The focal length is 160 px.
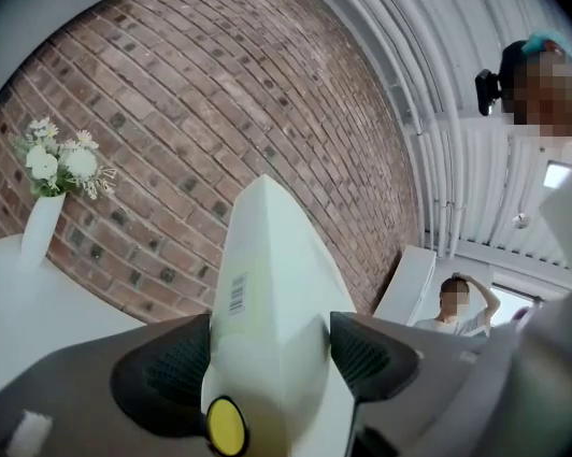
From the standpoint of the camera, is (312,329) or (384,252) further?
(384,252)

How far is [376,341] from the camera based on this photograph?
1.98 inches

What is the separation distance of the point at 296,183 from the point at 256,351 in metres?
0.548

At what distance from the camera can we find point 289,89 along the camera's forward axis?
1.615ft

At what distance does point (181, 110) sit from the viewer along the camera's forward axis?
0.328m

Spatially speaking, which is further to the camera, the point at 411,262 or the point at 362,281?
the point at 411,262

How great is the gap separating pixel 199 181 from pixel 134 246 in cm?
24.0

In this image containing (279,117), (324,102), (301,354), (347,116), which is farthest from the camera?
(347,116)

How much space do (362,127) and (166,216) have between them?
962 millimetres

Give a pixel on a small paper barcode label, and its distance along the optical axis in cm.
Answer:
(237, 293), 8.7 cm

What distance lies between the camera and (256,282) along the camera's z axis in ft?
0.278

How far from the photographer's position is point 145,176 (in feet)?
1.022

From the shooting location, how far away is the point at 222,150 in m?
0.409

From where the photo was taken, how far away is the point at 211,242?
42.9 centimetres

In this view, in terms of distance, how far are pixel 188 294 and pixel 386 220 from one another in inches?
46.97

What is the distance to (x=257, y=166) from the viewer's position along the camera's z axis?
0.476m

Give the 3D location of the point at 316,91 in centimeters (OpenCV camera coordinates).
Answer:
(13.0, -56.1, 55.8)

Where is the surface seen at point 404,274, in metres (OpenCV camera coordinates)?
(0.955, 0.356, 1.113)
